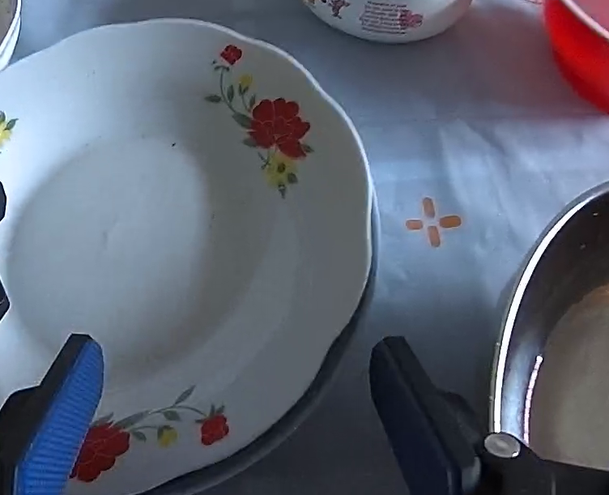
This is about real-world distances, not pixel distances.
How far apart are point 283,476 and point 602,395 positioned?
10.9 centimetres

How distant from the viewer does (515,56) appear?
226 mm

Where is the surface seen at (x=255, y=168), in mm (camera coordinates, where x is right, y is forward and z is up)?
(-17, 177, 28)

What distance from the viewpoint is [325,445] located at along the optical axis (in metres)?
0.151

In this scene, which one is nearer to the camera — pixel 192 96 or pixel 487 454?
pixel 487 454

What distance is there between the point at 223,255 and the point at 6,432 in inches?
4.12

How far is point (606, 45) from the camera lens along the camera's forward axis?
16.6cm

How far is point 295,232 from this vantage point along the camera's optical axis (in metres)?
0.163

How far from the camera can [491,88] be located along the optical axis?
0.215 m

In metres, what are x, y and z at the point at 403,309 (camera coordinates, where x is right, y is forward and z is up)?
(0.035, 0.172, -0.022)

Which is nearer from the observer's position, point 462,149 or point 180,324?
point 180,324

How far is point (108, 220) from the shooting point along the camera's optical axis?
177 mm

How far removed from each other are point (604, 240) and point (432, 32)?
0.439ft

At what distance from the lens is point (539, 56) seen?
0.226 m

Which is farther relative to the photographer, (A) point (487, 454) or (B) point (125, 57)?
(B) point (125, 57)

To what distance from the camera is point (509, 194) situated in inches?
7.50

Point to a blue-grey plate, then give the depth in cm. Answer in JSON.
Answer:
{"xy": [248, 454], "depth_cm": 11.7}

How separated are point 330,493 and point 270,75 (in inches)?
5.67
